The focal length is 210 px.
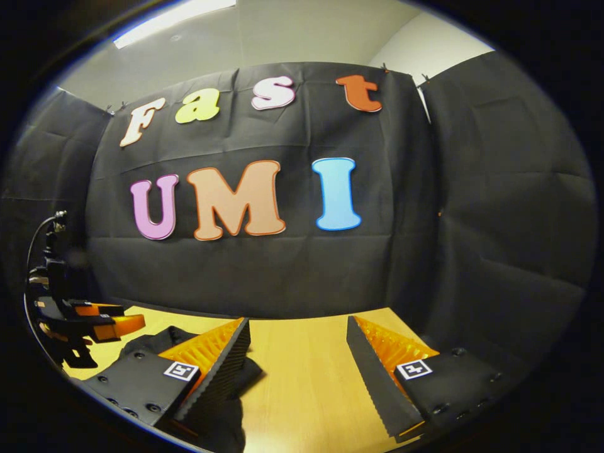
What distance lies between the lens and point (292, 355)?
1.435 feet

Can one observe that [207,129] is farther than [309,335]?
Yes

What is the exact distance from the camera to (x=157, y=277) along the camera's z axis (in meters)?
0.695

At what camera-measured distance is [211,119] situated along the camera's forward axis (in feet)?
2.336

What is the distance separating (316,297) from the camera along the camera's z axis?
723mm

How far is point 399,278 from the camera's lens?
0.735 metres

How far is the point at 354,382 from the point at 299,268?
474mm

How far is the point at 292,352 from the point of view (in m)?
0.449

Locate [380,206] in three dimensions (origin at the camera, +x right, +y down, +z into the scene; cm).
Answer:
(28.6, -8.7, 71.4)

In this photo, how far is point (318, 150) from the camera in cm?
71.9

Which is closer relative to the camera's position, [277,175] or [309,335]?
[309,335]

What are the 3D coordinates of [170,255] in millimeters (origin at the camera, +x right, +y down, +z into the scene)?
(-526, 120, 700)

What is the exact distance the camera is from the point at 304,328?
0.579 metres

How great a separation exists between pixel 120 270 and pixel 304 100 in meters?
1.195

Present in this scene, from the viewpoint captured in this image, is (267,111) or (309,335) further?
(267,111)

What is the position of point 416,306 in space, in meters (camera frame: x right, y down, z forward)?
(0.512, 0.383, 0.746)

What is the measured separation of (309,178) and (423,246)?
0.535 metres

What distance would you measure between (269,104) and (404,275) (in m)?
0.956

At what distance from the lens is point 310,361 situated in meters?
0.408

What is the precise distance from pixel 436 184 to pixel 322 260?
23.30 inches

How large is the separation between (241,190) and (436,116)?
0.912 m
